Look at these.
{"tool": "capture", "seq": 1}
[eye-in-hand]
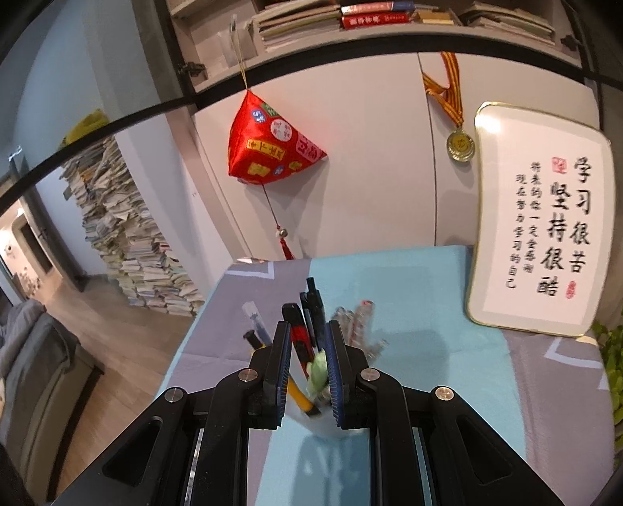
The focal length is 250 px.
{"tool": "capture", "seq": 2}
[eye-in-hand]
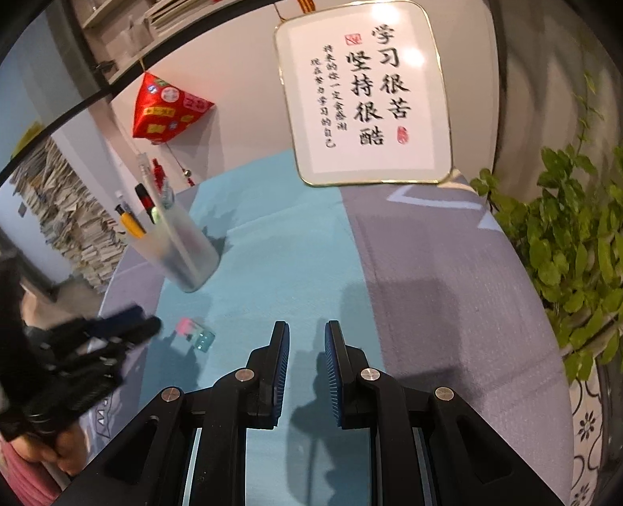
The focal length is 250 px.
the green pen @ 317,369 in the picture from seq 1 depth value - 15.4 cm
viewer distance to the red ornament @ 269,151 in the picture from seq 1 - 39.3 cm
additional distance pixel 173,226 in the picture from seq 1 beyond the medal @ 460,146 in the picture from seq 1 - 24.2 cm
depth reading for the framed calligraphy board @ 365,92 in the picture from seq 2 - 23.2 cm
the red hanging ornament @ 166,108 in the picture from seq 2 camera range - 39.9 cm
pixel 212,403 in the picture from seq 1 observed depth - 5.8 cm
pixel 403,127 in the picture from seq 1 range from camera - 42.0 cm
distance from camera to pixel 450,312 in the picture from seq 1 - 25.3 cm
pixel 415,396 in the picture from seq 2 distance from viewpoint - 6.7 cm
